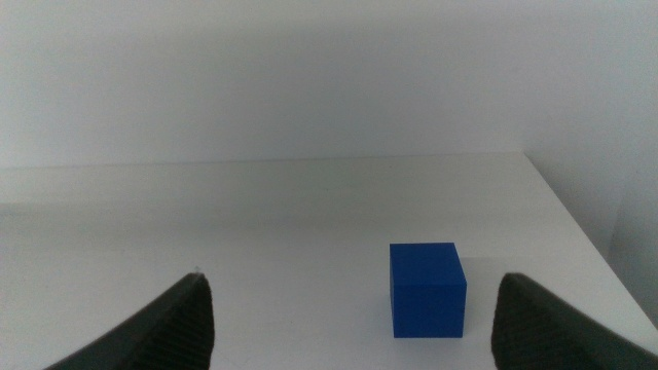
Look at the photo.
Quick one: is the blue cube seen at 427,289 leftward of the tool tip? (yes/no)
no
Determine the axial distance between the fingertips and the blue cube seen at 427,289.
approximately 17.4 cm
